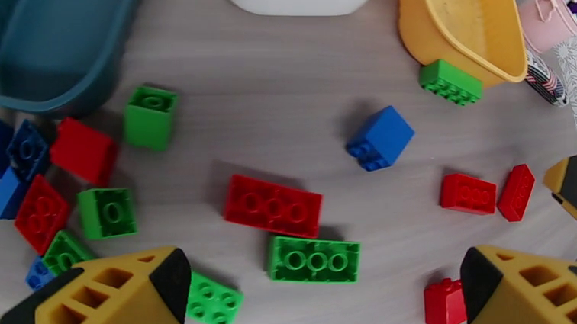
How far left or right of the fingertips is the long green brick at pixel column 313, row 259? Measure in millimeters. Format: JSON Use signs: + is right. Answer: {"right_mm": -2}
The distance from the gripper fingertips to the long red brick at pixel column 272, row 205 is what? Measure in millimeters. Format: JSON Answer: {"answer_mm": 124}
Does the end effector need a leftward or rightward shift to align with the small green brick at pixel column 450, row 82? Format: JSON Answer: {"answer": "right"}
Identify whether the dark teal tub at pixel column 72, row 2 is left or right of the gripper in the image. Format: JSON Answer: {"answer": "left"}
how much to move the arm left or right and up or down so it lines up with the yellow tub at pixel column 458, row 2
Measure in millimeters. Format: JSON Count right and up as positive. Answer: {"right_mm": 194, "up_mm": 51}
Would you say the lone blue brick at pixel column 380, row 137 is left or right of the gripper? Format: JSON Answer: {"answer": "right"}
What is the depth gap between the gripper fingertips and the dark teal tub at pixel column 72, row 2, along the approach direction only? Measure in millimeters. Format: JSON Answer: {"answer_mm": 167}
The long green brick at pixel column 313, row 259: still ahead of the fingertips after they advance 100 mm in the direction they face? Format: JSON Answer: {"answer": false}
